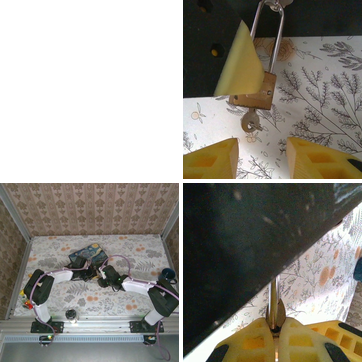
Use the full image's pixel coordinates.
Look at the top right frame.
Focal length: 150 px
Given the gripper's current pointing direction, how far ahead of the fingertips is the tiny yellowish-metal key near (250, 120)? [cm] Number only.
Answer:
1.2
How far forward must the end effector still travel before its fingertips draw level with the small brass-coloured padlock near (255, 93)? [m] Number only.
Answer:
0.011
